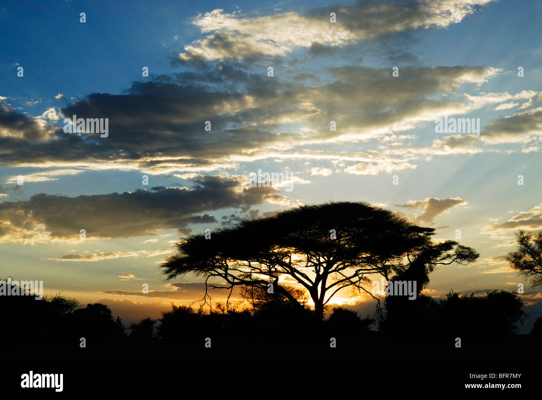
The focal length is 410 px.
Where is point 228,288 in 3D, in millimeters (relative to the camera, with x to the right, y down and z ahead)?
(-3129, 6552, 29984)

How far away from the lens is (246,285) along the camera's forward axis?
30.3 meters

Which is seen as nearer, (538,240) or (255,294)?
(255,294)

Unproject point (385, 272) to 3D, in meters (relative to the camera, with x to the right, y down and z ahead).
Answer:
(8.33, 5.25, 29.42)

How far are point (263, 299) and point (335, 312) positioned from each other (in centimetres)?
843

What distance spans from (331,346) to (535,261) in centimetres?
3668

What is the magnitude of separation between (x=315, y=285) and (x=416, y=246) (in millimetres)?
7540

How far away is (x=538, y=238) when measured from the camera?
141ft

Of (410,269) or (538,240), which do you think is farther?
(538,240)

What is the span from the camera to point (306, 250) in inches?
1085

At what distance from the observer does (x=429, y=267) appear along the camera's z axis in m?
30.0

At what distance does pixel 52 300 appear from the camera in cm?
3294

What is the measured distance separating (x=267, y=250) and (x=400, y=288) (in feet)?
30.6

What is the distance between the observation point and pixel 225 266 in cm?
3002

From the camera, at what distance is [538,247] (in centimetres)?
4322

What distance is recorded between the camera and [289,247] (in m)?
28.1

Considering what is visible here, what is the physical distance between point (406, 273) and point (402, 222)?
13.6 ft

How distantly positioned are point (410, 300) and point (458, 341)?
12622 mm

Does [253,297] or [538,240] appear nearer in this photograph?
[253,297]
